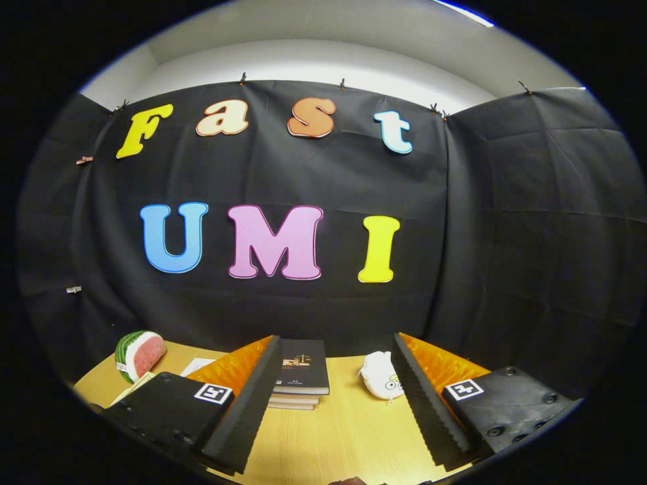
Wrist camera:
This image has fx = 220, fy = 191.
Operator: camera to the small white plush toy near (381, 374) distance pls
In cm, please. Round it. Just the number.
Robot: 48
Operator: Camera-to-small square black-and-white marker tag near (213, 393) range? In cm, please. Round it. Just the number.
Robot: 6
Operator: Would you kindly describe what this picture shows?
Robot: A fisheye view shows a two-fingered gripper over a wooden table with books and soft toys, in front of a black cloth backdrop with colourful letters on it.
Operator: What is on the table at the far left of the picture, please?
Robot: A watermelon-like soft toy
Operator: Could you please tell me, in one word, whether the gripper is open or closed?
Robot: Open
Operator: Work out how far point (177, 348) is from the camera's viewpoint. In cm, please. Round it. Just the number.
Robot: 65
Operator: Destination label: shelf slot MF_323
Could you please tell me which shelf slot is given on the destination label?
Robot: The destination label gives shelf slot MF_323.
